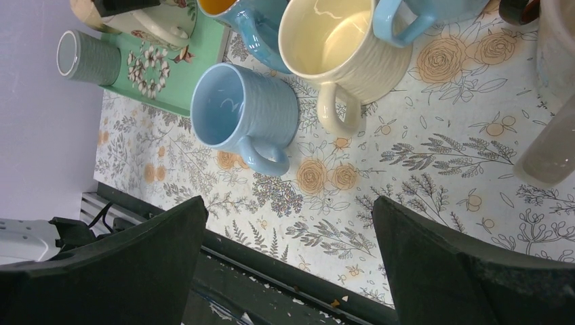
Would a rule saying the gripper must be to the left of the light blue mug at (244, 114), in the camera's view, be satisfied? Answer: no
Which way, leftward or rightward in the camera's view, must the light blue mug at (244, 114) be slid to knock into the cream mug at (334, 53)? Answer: rightward
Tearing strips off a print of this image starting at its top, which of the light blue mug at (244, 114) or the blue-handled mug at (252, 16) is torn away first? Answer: the blue-handled mug
